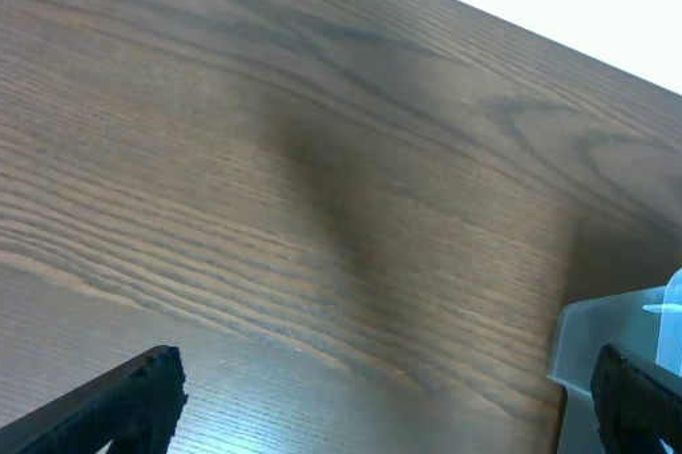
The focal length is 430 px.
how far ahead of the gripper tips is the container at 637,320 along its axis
Looks like 0.138 metres.
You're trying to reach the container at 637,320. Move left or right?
Confirmed: right.
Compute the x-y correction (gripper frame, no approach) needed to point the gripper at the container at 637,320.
You'd move 0.159 metres to the right and 0.101 metres down.
